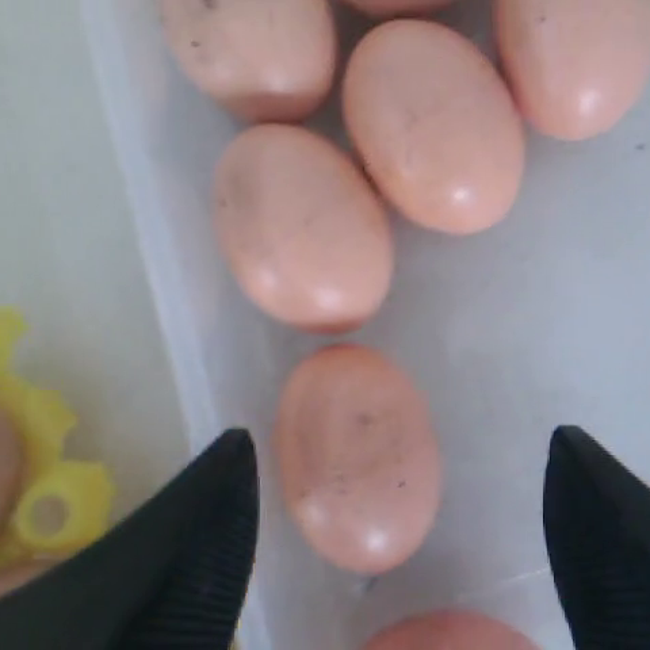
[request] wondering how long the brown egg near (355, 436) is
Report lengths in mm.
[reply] About 56 millimetres
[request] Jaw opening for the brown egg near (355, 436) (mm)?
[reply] About 39 millimetres
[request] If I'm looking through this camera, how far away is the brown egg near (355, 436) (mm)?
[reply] About 160 millimetres
